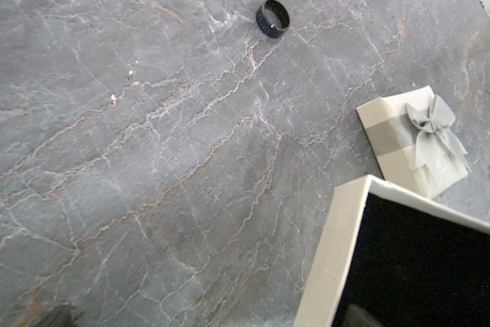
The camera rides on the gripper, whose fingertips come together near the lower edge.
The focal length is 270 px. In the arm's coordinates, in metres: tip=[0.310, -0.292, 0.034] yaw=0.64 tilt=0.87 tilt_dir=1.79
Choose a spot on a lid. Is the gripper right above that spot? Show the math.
Lid: at (418, 143)
Spot straight below the gripper: (182, 306)
Error right in the image ≈ 0.157 m
Error up in the image ≈ 0.085 m
Image right, in the arm's axes = (cos(yaw), sin(yaw)) = (cos(0.64), sin(0.64)) = (0.802, 0.597)
Image up, in the arm's axes = (-sin(yaw), cos(yaw)) = (-0.597, 0.802)
Move = error right × image right + error up × image up = 0.157 × (0.802, 0.597) + 0.085 × (-0.597, 0.802) = (0.075, 0.162) m
Target = tip + move = (0.310, -0.292) + (0.075, 0.162) = (0.385, -0.130) m
Distance to move = √(0.075² + 0.162²) = 0.179 m
Lined up (within 0.02 m)? 0.179 ≥ 0.02, so no
